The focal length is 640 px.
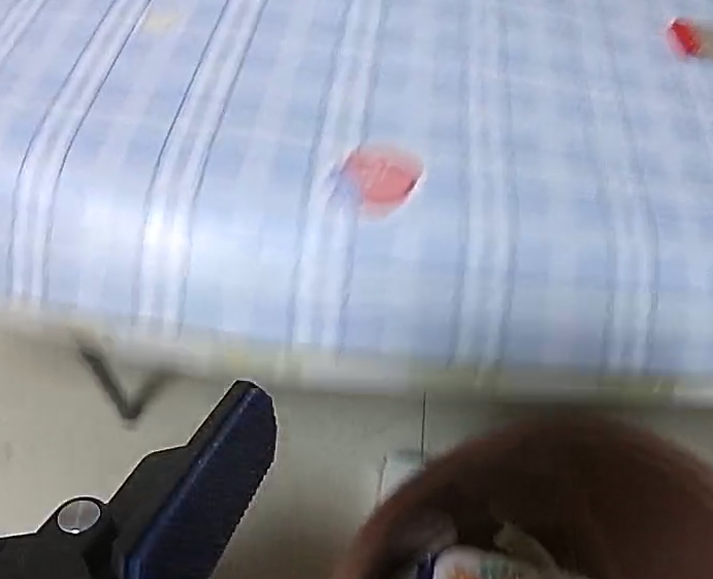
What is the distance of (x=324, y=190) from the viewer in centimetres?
20.2

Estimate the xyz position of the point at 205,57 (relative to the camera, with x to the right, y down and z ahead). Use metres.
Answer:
(-0.061, -0.085, 0.228)

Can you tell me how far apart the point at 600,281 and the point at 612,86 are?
9.8 cm

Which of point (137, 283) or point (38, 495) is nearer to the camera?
point (137, 283)

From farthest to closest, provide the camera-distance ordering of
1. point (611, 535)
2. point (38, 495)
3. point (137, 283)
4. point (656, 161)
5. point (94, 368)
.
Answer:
point (38, 495), point (94, 368), point (611, 535), point (656, 161), point (137, 283)

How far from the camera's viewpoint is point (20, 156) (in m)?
0.199

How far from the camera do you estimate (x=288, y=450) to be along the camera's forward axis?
65.1cm

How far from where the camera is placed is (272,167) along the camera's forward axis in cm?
20.5

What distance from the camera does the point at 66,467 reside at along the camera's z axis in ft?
2.019

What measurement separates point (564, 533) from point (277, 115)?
41.6 cm

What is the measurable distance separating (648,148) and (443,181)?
0.291ft

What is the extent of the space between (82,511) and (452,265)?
142 mm

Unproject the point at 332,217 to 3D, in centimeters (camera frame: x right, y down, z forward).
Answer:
(-0.8, -2.2, 19.9)

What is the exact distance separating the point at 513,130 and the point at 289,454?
501 millimetres

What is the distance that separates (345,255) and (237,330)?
42 millimetres

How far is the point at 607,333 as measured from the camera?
199mm

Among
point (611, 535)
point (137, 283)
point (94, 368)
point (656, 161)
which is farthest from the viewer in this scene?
point (94, 368)

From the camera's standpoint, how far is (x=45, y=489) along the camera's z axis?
600 millimetres

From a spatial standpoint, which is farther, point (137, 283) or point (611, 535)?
point (611, 535)

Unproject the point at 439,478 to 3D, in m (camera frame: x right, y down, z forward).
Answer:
(0.038, 0.097, 0.315)

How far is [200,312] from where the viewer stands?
0.649 feet

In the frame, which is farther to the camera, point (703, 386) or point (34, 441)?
point (34, 441)

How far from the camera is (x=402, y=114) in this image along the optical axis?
222mm
